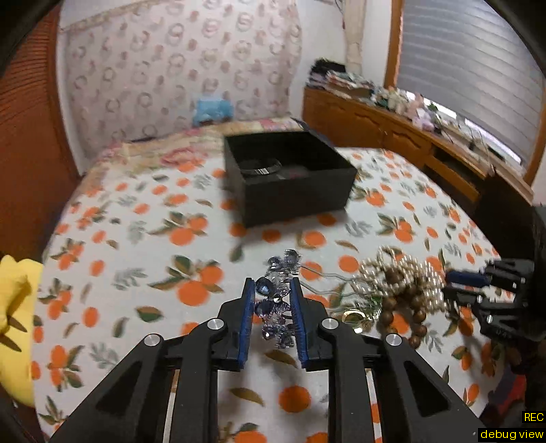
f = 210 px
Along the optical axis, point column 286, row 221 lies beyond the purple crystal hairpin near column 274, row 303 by 10.5 cm.
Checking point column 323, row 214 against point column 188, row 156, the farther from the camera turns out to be point column 188, row 156.
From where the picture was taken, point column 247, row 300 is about 9.8 cm away.
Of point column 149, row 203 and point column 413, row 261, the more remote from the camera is point column 149, row 203.
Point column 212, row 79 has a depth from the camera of 149.9 cm.
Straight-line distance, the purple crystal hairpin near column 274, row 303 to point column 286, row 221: 11.9 cm.
